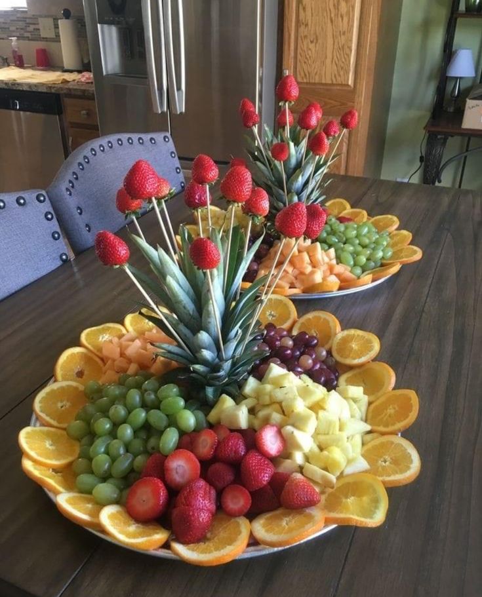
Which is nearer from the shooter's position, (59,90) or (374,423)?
(374,423)

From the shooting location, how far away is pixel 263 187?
1530 mm

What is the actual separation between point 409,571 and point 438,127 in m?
2.73

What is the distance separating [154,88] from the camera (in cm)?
292

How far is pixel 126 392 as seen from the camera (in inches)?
32.8

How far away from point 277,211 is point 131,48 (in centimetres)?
224

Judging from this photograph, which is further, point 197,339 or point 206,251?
point 197,339

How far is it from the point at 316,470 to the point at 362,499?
68mm

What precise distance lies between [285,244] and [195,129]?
1.98m

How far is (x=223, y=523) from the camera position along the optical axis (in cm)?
68

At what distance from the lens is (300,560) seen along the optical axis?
667 mm

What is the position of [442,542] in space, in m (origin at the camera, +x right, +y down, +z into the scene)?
(0.26, 0.31, 0.68)

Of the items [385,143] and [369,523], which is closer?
[369,523]

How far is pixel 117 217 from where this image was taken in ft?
5.54

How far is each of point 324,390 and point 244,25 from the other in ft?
7.98

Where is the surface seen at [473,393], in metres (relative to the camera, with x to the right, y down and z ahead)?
(0.41, 0.17, 0.94)

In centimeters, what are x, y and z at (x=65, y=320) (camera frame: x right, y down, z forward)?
(-39, 5, 118)

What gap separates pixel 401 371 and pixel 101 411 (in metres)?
0.55

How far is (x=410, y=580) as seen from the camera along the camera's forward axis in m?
0.64

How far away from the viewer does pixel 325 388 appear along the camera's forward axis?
85 cm

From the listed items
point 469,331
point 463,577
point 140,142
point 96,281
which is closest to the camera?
point 463,577

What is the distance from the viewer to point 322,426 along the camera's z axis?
2.50ft

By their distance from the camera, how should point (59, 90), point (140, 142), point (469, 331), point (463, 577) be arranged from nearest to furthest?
point (463, 577)
point (469, 331)
point (140, 142)
point (59, 90)
